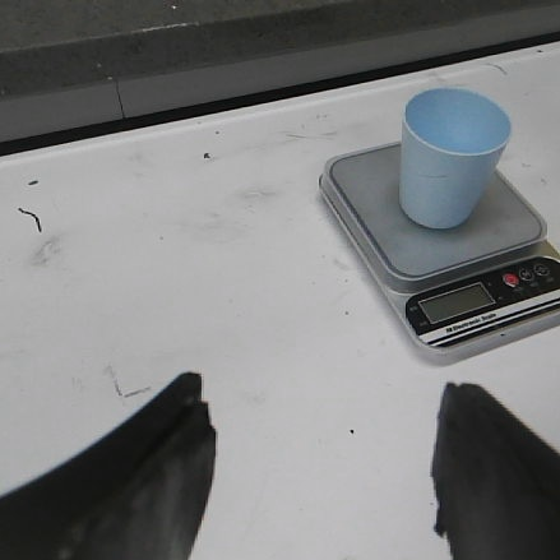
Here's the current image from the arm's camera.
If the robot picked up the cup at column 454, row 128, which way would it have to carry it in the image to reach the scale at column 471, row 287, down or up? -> down
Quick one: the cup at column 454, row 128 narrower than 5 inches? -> yes
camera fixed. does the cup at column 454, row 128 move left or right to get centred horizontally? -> left
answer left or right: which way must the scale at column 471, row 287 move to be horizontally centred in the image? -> left
